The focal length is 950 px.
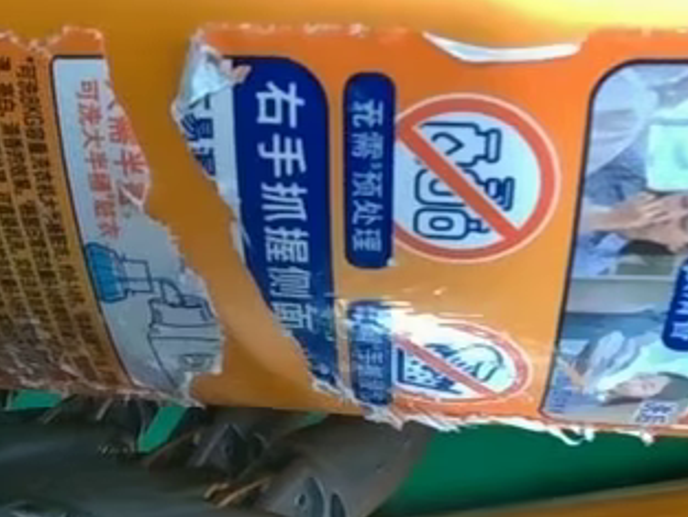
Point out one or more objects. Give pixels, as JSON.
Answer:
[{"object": "label", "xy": [344, 232]}]

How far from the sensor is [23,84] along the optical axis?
9.1cm

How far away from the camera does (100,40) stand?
8.9cm

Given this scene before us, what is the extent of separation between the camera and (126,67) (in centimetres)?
9.0

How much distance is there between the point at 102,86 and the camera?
9.1 cm
